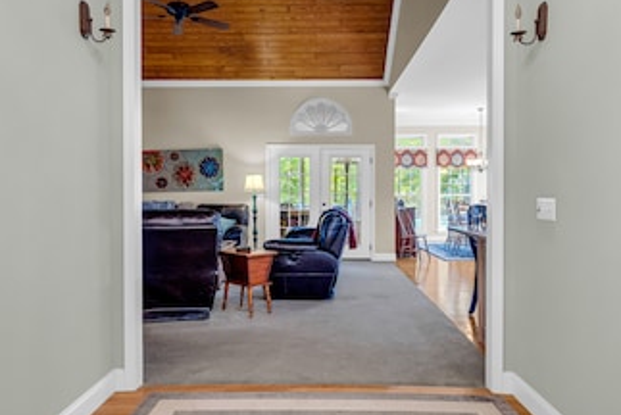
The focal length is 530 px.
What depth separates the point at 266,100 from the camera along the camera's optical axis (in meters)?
8.91

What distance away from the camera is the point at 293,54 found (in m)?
8.25

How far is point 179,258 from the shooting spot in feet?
15.4

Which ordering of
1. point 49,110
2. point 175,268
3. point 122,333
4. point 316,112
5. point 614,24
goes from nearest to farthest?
point 614,24 → point 49,110 → point 122,333 → point 175,268 → point 316,112

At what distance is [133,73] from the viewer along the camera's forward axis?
2.87 m

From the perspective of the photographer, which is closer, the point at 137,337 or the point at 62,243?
the point at 62,243

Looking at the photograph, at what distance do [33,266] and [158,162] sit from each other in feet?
23.2

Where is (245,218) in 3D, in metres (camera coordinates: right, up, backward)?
(-1.05, -0.16, -8.56)

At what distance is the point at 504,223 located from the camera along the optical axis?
285 cm

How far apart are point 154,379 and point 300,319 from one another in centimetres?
172

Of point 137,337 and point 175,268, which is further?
point 175,268

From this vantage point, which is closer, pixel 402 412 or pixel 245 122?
pixel 402 412

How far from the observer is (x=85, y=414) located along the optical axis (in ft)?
8.42

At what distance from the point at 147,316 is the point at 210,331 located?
771mm

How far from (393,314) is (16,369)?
3379 millimetres

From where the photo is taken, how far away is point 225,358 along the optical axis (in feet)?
11.5

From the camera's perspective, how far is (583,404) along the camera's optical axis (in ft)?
6.96

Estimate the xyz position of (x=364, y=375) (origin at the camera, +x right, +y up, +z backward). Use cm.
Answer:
(32, -99, -314)

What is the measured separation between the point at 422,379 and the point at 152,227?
8.92ft

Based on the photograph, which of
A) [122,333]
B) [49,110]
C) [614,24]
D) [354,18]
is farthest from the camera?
[354,18]

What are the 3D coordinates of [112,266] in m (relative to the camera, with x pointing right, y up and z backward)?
(-1.06, -0.31, -2.86)

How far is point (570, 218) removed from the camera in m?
2.25

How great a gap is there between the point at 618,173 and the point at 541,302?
0.89 meters
